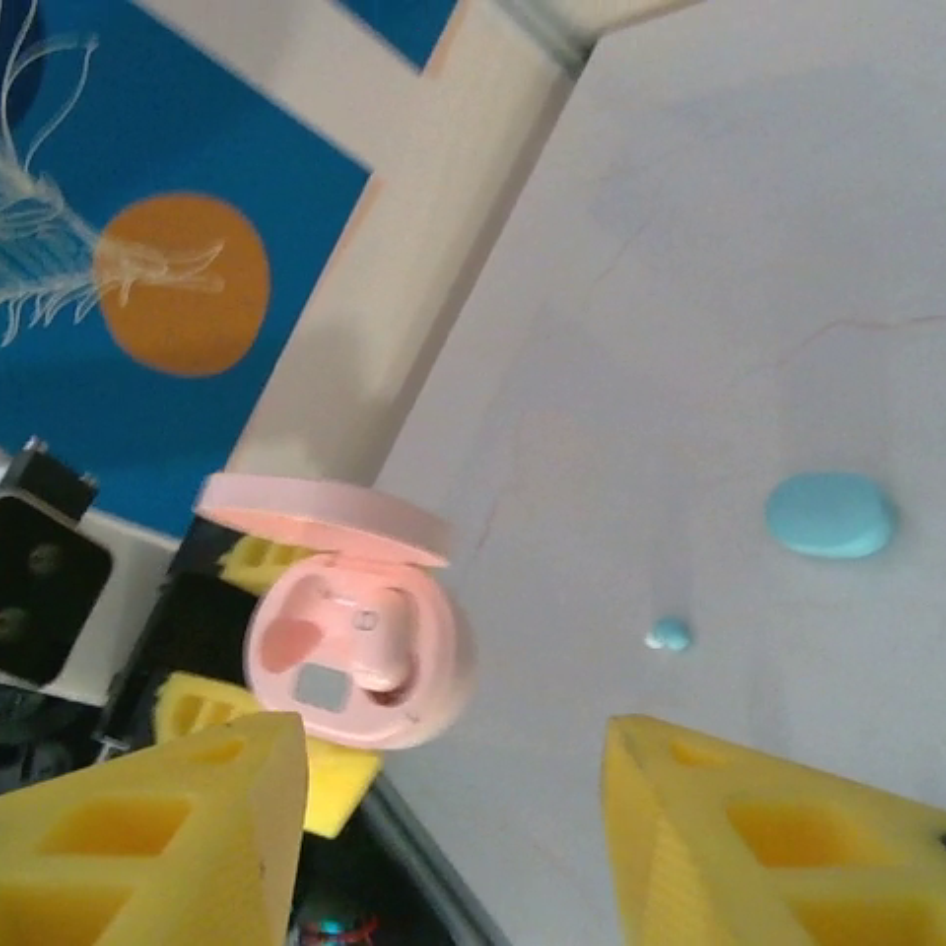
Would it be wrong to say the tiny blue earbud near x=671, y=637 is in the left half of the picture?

Yes

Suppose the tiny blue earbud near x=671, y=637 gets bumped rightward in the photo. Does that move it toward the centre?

No

